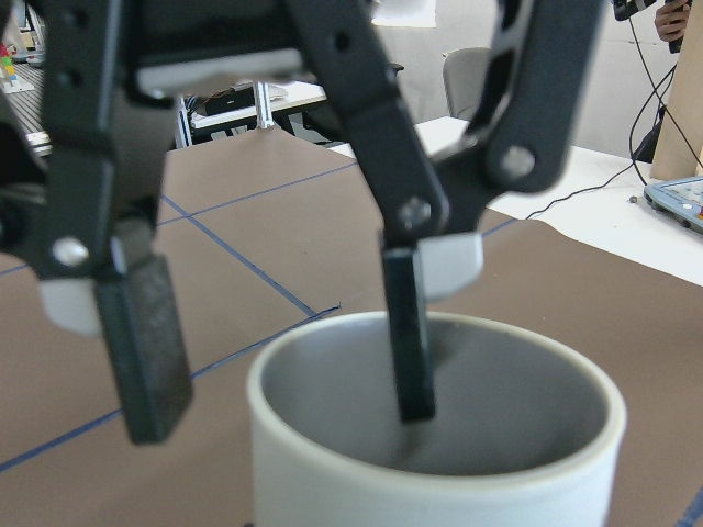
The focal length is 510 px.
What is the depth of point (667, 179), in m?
1.175
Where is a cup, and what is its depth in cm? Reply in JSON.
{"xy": [519, 447], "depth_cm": 15.7}
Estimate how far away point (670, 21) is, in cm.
110.0
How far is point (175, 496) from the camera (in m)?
0.417
